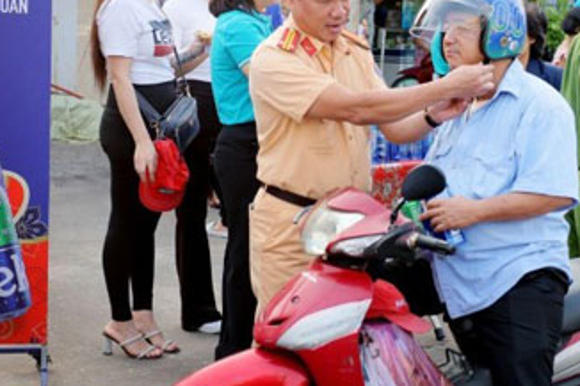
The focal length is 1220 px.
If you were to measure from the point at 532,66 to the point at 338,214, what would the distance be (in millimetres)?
3822

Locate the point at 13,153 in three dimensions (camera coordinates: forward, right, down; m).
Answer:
(4.86, -1.07, -0.15)

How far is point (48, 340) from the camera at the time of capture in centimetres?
578

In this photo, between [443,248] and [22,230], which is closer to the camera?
[443,248]

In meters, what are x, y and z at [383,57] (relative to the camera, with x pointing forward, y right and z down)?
(16.18, 1.25, -1.81)

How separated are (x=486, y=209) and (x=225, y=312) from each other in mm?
1722

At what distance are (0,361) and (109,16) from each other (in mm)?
1571

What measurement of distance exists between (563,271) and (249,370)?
0.93 meters

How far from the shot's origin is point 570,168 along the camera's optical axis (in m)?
3.32

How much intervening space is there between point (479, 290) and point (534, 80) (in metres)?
0.61

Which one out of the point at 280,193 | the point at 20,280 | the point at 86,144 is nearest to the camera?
the point at 280,193

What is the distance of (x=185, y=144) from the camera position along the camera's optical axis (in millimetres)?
5393

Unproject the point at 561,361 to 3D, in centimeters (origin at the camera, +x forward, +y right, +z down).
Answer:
(352, 79, 50)

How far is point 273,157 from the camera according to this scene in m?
3.87

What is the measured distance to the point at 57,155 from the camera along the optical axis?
1036 cm

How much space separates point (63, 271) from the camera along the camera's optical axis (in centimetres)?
703

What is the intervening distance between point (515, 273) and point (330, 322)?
54cm

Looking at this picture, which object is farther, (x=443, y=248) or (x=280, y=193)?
(x=280, y=193)

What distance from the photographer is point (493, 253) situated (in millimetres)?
3346

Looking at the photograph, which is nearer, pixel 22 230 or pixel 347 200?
pixel 347 200

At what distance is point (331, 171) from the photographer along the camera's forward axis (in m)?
3.84

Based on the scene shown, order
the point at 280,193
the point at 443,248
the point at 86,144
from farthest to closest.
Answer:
the point at 86,144, the point at 280,193, the point at 443,248

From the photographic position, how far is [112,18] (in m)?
5.27
